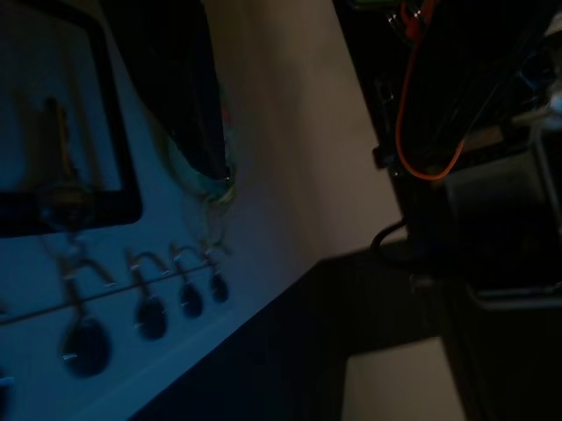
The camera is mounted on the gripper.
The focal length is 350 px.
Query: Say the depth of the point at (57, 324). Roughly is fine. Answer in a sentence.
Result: The point at (57, 324) sits 12 cm from the camera.
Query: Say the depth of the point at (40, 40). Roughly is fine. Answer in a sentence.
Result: The point at (40, 40) sits 14 cm from the camera.
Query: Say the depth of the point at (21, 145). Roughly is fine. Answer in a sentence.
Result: The point at (21, 145) sits 12 cm from the camera.
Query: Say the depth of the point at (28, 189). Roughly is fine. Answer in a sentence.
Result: The point at (28, 189) sits 12 cm from the camera.
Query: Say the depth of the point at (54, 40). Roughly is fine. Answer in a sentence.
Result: The point at (54, 40) sits 15 cm from the camera.
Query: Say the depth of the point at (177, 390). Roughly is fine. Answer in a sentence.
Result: The point at (177, 390) sits 17 cm from the camera.
